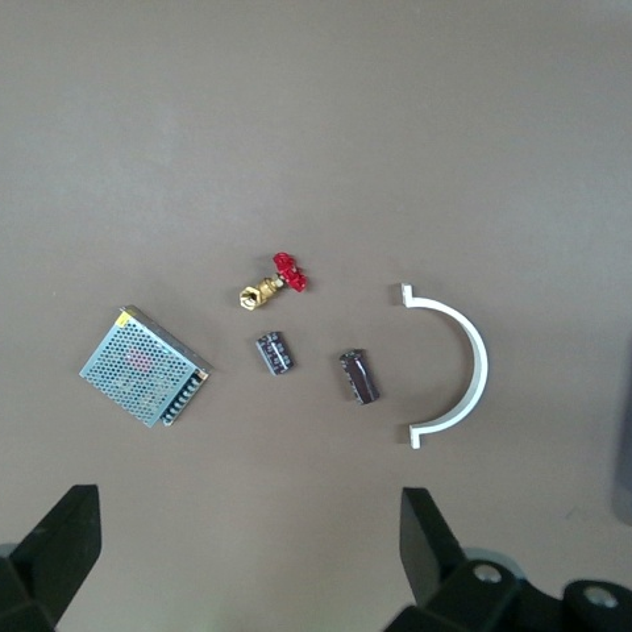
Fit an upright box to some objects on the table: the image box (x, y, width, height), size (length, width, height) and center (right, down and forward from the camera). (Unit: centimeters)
brass valve with red handle: [240, 253, 67, 58]; [7.6, 4.7, 4.6]; [-5.2, -3.6, 59.6] cm
white curved plastic handle: [402, 283, 86, 166]; [19.3, 9.4, 2.6]; [15.3, 5.5, 61.8] cm
silver metal power supply: [80, 305, 132, 122]; [12.6, 11.0, 3.8]; [-20.3, 6.3, 61.4] cm

